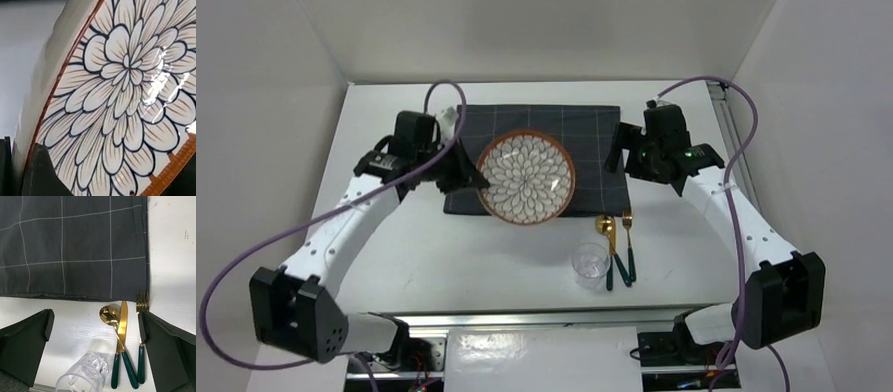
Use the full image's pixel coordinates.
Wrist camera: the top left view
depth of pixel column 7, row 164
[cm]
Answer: That's 11.6 cm.
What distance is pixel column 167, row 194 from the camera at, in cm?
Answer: 62.1 cm, roughly.
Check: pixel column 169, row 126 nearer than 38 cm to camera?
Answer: Yes.
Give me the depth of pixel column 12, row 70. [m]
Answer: Maybe 0.356 m.
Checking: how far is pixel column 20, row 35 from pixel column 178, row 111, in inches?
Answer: The distance is about 7.2 in.
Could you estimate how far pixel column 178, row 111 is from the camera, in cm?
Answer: It's 23.5 cm away.
